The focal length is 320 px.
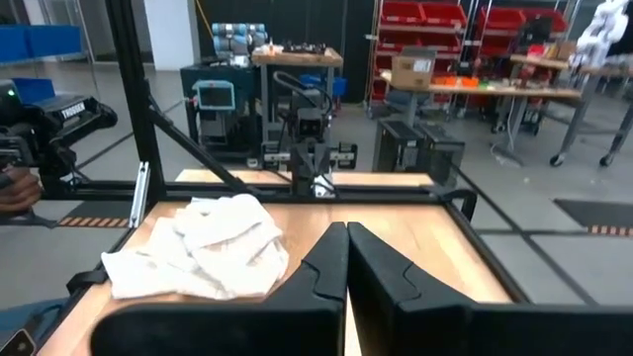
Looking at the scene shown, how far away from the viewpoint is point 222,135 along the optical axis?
2813 mm

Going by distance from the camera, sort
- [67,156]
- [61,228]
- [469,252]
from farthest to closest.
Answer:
[61,228] → [67,156] → [469,252]

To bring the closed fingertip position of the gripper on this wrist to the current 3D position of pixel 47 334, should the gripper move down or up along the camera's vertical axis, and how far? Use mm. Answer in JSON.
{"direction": "down", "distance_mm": 201}

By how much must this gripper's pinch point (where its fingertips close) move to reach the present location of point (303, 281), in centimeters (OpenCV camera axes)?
(-1.4, 0.2, -4.3)

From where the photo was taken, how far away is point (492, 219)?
229.7 cm

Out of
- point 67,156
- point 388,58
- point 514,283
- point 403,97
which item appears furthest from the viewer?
point 388,58

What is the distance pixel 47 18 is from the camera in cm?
380.0

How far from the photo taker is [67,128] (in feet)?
2.604

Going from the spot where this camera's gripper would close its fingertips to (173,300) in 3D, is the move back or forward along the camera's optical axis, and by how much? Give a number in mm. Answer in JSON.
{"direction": "forward", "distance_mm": 405}

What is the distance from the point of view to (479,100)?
4324 mm

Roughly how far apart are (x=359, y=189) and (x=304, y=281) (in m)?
0.787

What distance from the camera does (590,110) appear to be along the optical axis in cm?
370.1

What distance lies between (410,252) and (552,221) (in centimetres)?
221.5

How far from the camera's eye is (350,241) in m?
0.089

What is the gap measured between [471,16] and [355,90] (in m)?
1.726

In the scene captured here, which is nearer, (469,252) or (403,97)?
(469,252)

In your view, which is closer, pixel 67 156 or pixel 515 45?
pixel 67 156

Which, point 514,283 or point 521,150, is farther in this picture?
point 521,150

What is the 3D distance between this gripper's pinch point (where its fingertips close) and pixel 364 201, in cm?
70.7

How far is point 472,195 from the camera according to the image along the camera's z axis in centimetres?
81.1

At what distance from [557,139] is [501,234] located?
100.39 inches

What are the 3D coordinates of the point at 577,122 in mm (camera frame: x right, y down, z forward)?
(2467, -564, 3033)

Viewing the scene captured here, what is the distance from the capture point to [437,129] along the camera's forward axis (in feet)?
8.200

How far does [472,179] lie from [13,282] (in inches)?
126.01

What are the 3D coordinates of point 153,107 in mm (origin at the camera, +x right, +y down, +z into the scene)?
(-361, -161, 697)

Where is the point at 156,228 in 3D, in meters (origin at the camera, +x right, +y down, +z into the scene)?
(-0.329, 0.097, 0.648)

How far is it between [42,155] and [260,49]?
221.6cm
